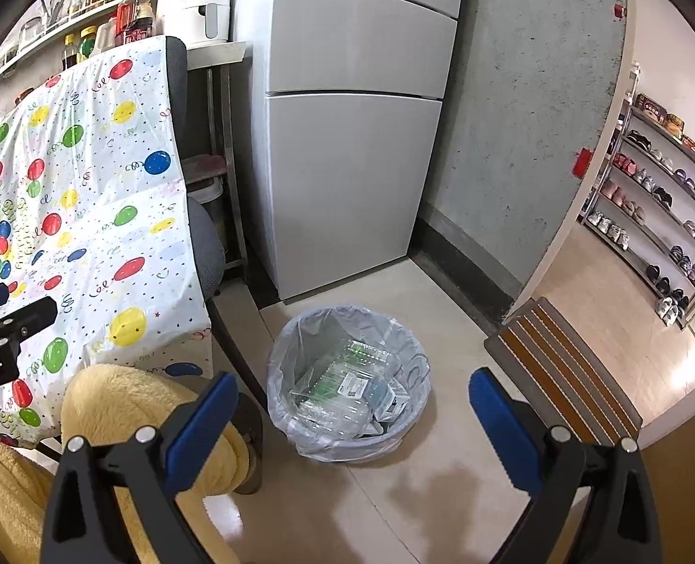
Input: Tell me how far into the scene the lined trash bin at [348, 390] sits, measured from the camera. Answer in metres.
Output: 0.433
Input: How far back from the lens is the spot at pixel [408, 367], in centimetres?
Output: 48.7
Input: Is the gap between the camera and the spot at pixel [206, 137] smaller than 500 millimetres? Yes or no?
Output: No.
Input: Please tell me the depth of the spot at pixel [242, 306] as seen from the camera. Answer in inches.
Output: 33.4
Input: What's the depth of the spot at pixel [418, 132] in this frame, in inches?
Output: 27.4
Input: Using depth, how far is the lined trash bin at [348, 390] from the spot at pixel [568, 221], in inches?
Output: 28.1
